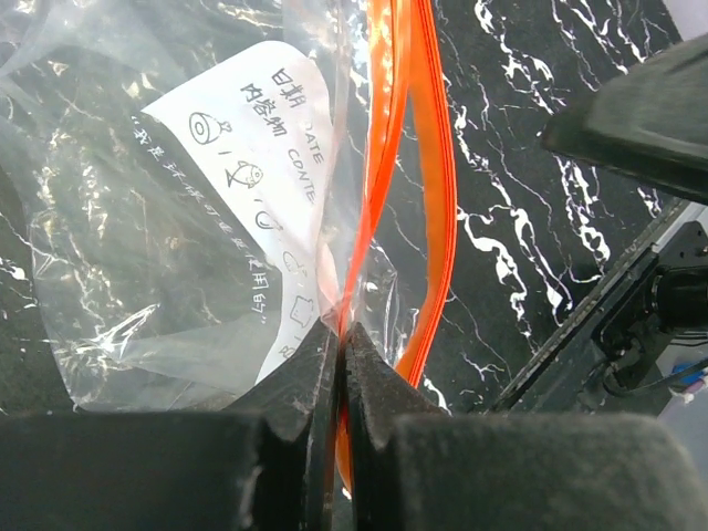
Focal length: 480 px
Prompt: Assess if the surface at [102, 212] is at a larger distance from the camera than the surface at [569, 216]. Reply YES or NO.
Response: NO

Prompt: Assess if the surface at [578, 276] is at a larger distance from the camera than the surface at [155, 352]. Reply YES or NO.
Response: YES

Prompt: Assess if the surface at [679, 59] is at a larger distance from the camera than the surface at [444, 65]. Reply YES or NO.
Response: NO

